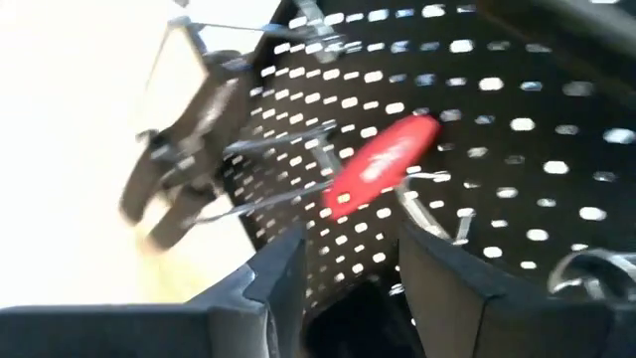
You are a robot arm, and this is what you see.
Please check if the fingers are aligned to the red-handled screwdriver @ (383, 162) within 1.1 centimetres. No.
Still short of the red-handled screwdriver @ (383, 162) after the jaws advance 4 centimetres straight ahead? Yes.
